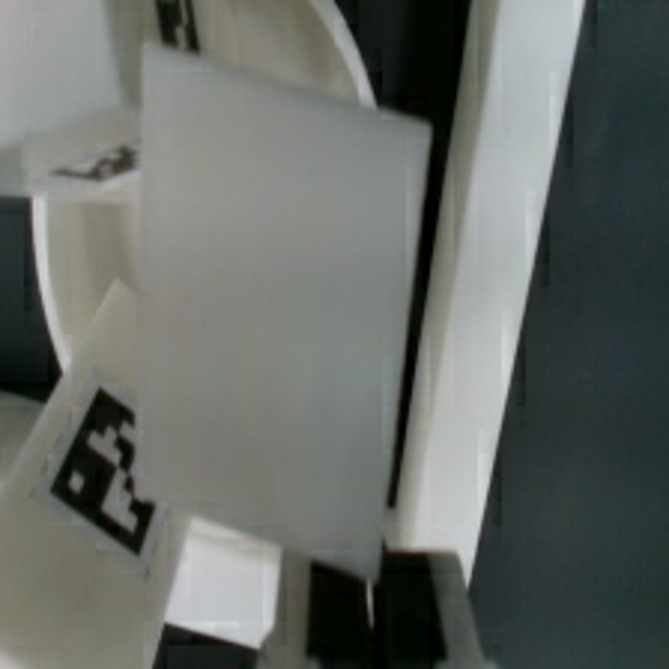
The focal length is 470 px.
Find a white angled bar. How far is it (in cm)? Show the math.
Location: (518, 55)
Edges: (433, 272), (527, 290)
Apparent span = sqrt((527 - 433)**2 + (290 - 272)**2) = 96 px
Real span ~ 2.6 cm
Distance = focal length * real span / apparent span = 470 * 2.6 / 96 = 12.7 cm
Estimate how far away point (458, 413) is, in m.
0.14
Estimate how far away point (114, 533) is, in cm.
10.3
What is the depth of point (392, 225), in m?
0.07
